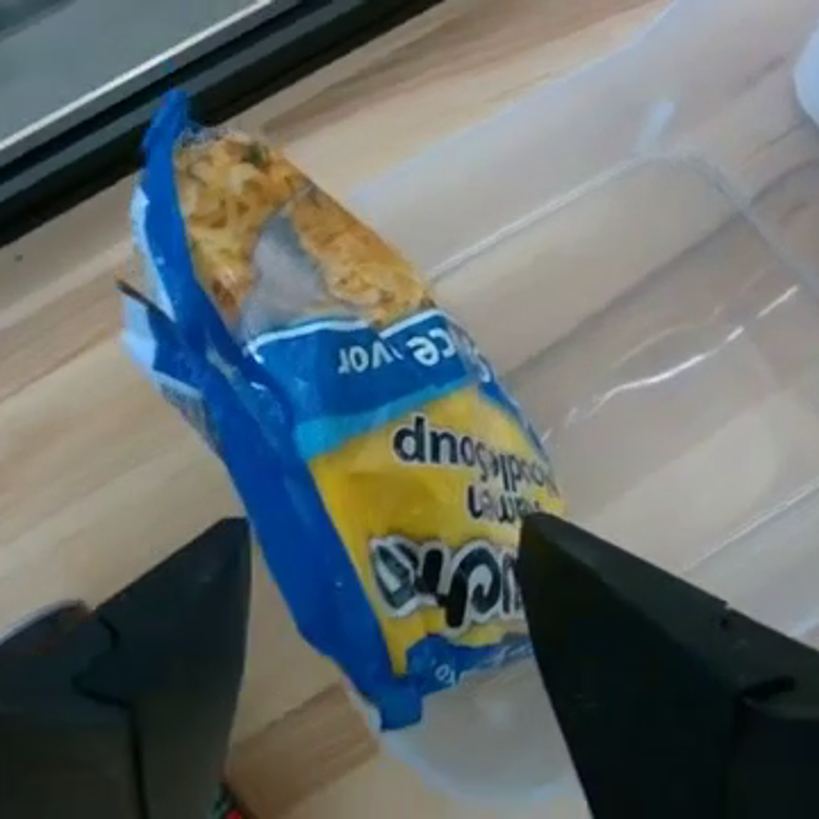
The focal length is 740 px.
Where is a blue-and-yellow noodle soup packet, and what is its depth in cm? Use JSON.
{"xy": [360, 501], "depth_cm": 12.4}
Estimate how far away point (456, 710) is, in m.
0.208
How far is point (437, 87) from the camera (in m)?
0.269
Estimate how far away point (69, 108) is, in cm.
27.0
